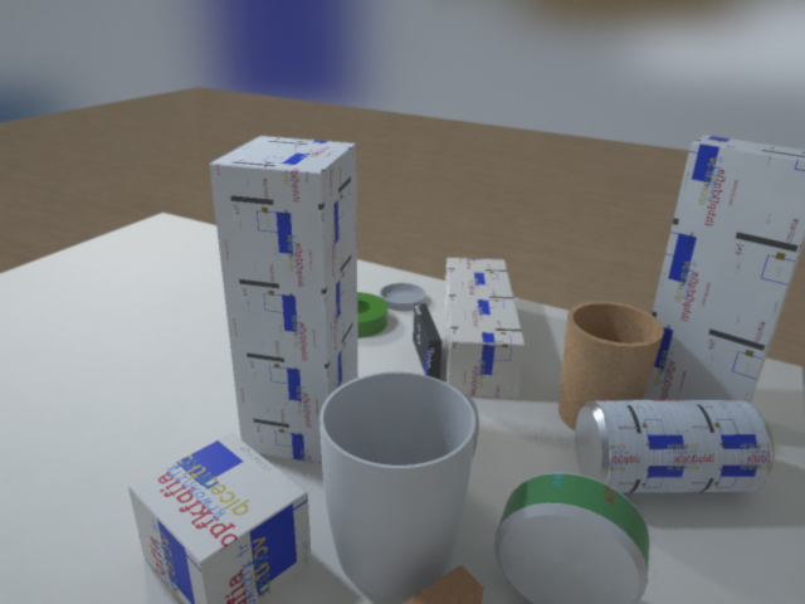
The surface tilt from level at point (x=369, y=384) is 89 deg.
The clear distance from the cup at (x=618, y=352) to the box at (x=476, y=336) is 32 mm.
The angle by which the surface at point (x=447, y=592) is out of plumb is 90 deg.
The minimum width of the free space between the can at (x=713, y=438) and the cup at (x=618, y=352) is 12 mm.
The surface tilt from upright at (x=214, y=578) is 0 deg.
